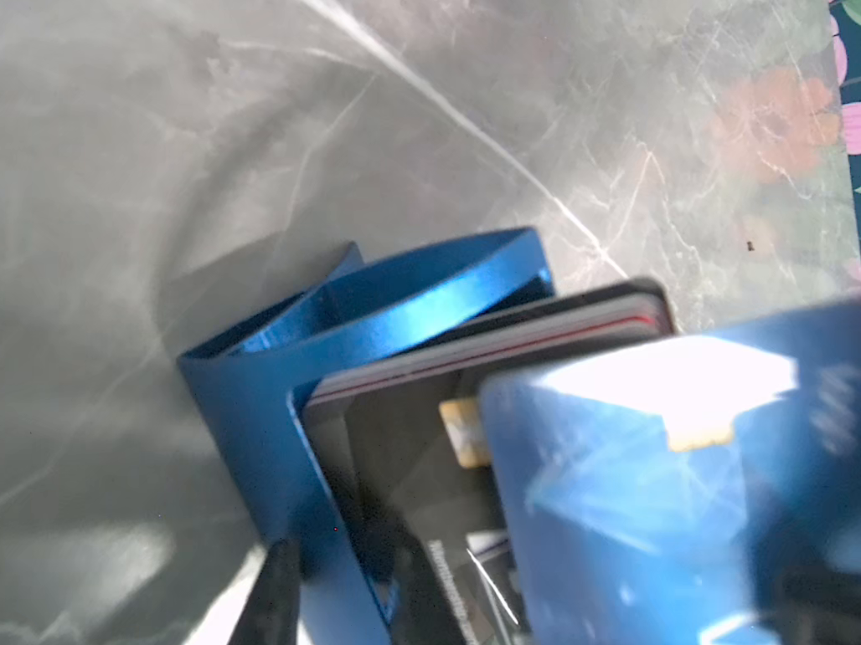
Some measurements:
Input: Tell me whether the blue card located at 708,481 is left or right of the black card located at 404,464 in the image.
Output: right
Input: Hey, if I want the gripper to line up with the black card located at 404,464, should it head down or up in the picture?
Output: up
